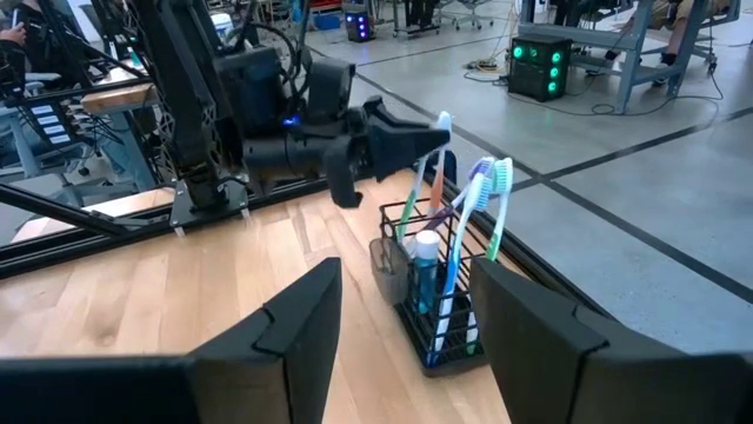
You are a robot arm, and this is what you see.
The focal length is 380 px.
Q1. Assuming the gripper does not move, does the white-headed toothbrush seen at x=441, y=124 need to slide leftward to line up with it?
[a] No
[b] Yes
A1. b

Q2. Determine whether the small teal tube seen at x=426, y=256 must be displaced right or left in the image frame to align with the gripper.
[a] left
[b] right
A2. a

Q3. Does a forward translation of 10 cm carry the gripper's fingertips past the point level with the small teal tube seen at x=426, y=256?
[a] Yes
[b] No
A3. b

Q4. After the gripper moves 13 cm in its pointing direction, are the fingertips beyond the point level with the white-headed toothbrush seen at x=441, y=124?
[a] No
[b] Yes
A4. a

